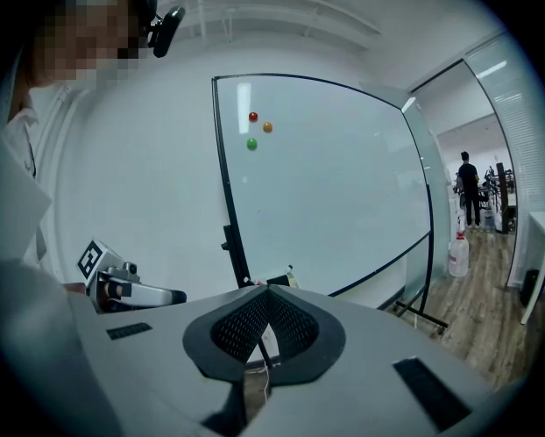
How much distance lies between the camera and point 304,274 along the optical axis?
396mm

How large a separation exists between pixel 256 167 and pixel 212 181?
13.3 cm

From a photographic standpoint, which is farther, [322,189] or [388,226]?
[388,226]

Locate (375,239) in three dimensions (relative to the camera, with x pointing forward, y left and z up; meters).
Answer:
(0.459, -0.422, -0.088)

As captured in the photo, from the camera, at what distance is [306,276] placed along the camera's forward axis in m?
0.40

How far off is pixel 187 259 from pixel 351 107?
89.5 cm

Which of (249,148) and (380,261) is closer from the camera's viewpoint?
(249,148)

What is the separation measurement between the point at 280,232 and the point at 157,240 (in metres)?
0.38

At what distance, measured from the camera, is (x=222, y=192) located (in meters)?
0.36

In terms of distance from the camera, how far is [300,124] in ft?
1.31

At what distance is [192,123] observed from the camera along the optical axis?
0.34 metres

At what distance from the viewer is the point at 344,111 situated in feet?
1.46

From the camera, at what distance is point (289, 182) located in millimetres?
390

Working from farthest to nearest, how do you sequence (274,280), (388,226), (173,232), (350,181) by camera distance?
1. (388,226)
2. (350,181)
3. (173,232)
4. (274,280)

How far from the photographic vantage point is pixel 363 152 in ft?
1.49

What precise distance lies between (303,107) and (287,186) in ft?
1.08

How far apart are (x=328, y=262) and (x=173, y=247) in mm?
488

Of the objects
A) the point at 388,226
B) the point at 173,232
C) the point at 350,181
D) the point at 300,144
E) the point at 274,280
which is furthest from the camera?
the point at 388,226

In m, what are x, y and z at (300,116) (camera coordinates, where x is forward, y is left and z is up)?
(0.401, -0.099, 0.367)

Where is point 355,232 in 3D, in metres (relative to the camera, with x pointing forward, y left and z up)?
(0.436, -0.303, -0.053)

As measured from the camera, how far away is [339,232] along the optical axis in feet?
1.39

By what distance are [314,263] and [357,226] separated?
0.716ft
